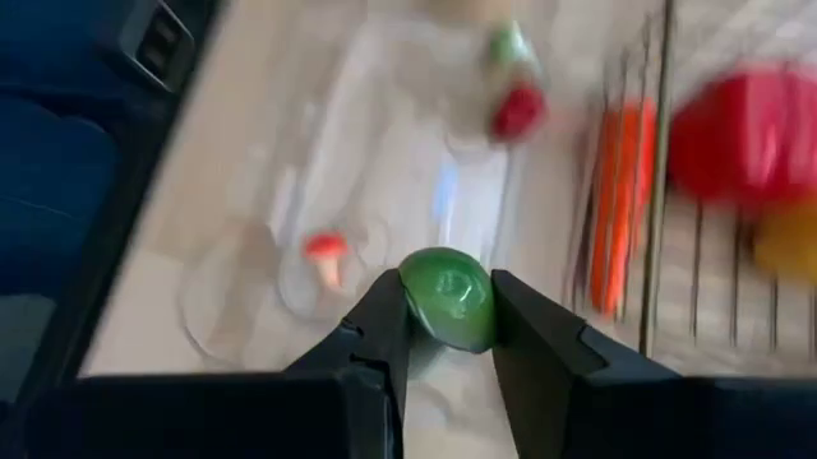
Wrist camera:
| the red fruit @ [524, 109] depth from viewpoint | 26.7 cm |
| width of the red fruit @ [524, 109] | 2.6 cm |
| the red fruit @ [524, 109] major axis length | 3.9 cm |
